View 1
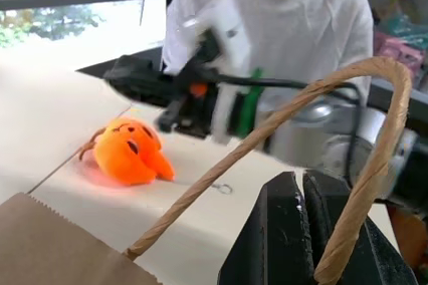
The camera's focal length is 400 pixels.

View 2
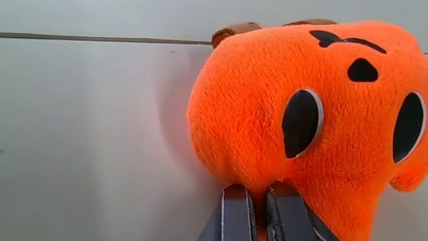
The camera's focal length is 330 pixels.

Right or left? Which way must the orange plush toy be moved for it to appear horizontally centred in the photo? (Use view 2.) left
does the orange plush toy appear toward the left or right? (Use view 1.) left
